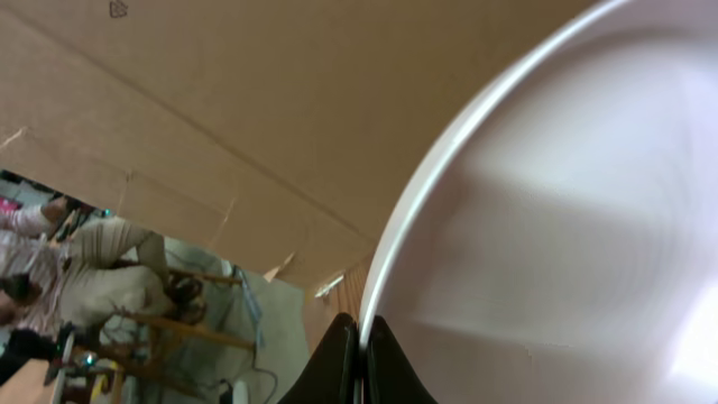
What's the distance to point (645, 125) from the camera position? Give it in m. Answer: Along the camera's viewing axis, point (645, 125) is 0.128m out.
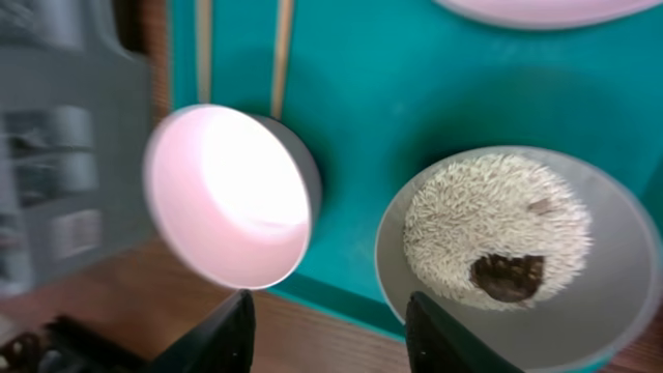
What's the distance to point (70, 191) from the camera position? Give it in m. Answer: Along the camera's viewing axis, point (70, 191) is 0.234m out.
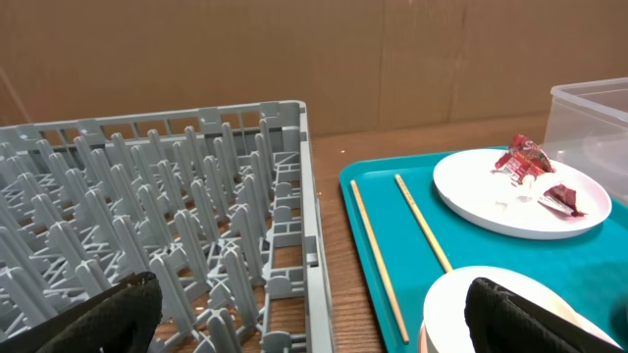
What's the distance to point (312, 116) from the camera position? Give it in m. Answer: Along the camera's viewing axis, point (312, 116) is 0.603m out.
